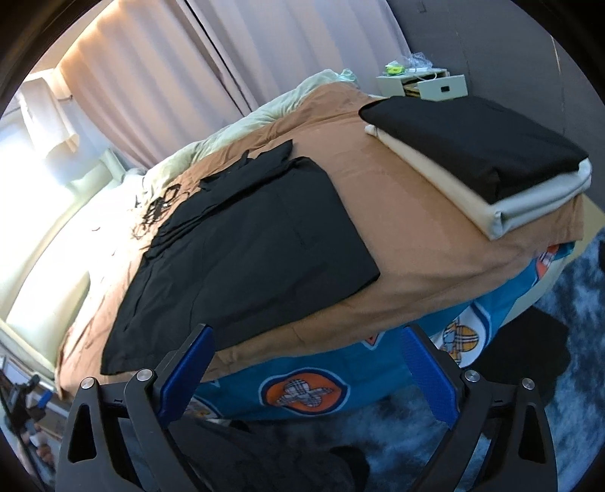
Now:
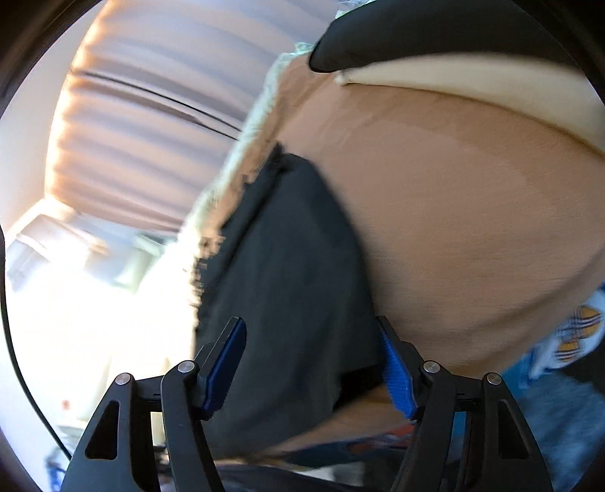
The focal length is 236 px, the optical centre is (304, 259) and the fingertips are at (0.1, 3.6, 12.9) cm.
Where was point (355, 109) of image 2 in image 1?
[371, 158]
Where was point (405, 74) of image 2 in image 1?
[414, 159]
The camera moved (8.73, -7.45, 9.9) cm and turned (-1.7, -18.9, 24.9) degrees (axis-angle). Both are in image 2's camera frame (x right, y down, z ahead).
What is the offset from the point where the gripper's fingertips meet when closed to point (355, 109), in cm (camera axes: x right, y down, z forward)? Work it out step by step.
In image 1: (371, 158)
Lens distortion: too large to triangulate
Depth by eye ≈ 24.4 cm
Right of the camera ≈ 6.3 cm
Down from the camera ≈ -18.6 cm
From the fingertips = (right, down, depth) - fingertips = (6.3, -18.6, 24.4) - (0.1, 3.6, 12.9) = (6.2, -22.2, 11.5) cm
Would closing now pinch that exact spot? no
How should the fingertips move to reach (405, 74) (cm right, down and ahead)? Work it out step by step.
In image 1: (414, 159)
Lens distortion: too large to triangulate
Depth by eye ≈ 14.7 cm
Right of the camera ≈ 9.0 cm
Down from the camera ≈ -16.6 cm
From the fingertips = (right, down, depth) - fingertips = (9.0, -16.6, 14.7) - (0.1, 3.6, 12.9) = (8.9, -20.2, 1.8) cm
Would closing now pinch that exact spot? no
